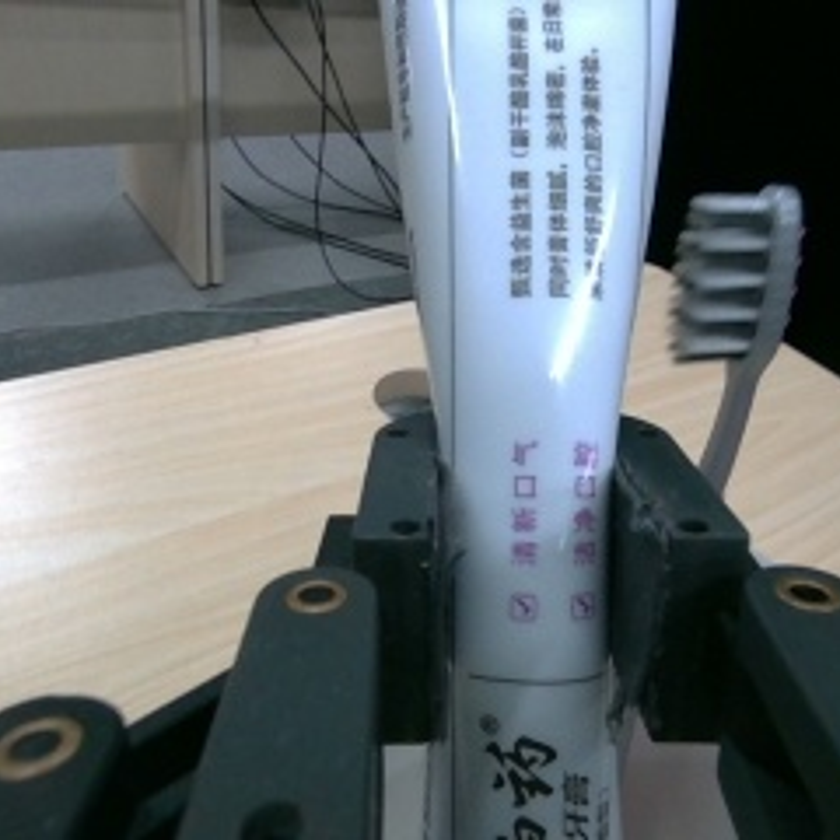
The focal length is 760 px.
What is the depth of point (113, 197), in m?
1.921
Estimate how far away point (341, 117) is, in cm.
158.1
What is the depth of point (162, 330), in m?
1.499
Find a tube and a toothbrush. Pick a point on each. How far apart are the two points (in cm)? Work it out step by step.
Tube: pixel (523, 78), depth ~ 8.5 cm
Toothbrush: pixel (736, 267), depth ~ 12.5 cm
Offset across the image ~ 4.1 cm
Depth offset = 12.5 - 8.5 = 4.0 cm
Total distance = sqrt(offset across the image**2 + depth offset**2) = sqrt(4.1**2 + 4.0**2) = 5.7 cm
